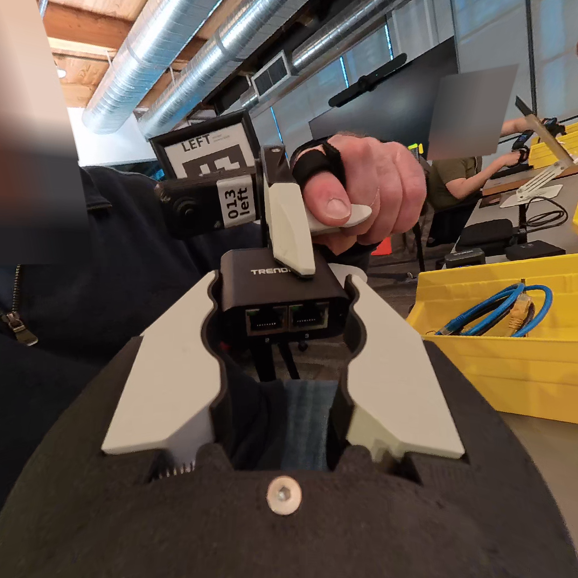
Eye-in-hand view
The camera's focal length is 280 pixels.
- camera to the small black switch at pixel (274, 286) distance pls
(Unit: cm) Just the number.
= 11.6
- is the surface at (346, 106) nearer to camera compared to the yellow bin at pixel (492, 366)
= No.
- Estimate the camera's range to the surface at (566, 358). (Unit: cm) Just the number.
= 24.6
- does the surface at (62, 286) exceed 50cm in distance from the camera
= No.
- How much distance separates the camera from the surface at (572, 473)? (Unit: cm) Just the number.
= 23.5
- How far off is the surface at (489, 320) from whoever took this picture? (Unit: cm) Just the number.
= 31.3
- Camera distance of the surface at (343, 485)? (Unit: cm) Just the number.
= 5.0
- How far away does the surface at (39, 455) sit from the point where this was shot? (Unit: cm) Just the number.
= 5.6
